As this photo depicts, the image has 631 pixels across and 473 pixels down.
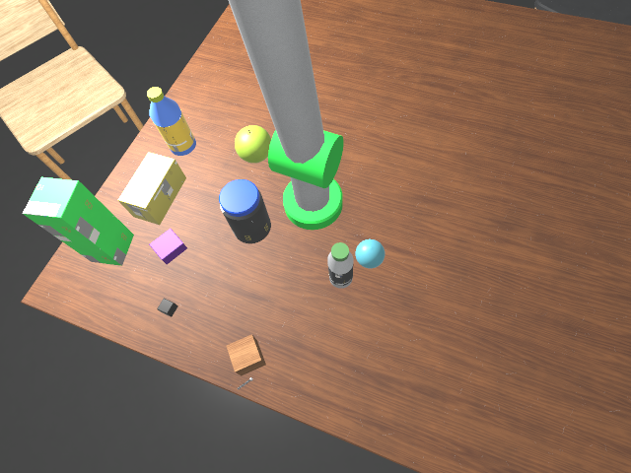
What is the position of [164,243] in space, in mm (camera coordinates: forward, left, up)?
(852, 308, -15)

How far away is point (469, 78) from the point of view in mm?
1028

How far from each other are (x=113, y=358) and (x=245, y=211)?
1.267 meters

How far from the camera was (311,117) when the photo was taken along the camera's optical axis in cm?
59.7

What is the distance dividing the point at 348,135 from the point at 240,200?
0.345 meters

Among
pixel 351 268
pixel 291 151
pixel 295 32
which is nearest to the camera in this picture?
pixel 295 32

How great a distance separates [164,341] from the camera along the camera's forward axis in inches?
31.11

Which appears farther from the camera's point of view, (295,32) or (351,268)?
(351,268)

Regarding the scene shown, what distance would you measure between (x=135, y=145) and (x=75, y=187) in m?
0.332

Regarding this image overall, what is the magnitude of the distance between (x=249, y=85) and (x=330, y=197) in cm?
41.7

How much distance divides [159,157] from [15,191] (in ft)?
5.438

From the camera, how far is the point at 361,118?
995mm

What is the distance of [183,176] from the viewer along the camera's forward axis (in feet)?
3.083

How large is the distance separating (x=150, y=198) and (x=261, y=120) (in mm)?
332

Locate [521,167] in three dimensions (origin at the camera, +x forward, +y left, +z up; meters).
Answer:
(0.906, -0.445, 0.150)

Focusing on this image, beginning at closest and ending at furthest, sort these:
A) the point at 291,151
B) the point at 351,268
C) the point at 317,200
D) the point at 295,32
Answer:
the point at 295,32 < the point at 291,151 < the point at 351,268 < the point at 317,200

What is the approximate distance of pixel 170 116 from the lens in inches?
34.52

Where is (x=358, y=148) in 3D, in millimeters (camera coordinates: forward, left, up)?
(957, -98, 202)

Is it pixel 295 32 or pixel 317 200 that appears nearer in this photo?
pixel 295 32

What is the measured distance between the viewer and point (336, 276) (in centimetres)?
75.7

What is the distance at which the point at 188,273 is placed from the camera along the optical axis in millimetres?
848

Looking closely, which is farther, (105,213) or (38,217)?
(105,213)

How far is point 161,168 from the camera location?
0.879 m
